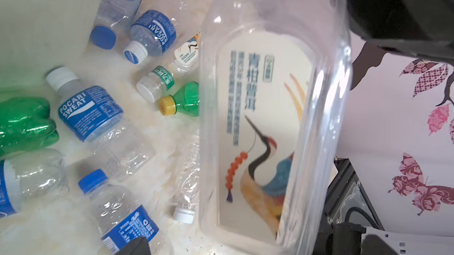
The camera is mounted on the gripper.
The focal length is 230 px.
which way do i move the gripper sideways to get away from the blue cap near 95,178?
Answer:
right
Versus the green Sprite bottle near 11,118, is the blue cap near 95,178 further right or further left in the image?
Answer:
right
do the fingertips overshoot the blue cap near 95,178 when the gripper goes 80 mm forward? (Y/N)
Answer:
N
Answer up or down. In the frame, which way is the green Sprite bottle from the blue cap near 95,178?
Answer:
up
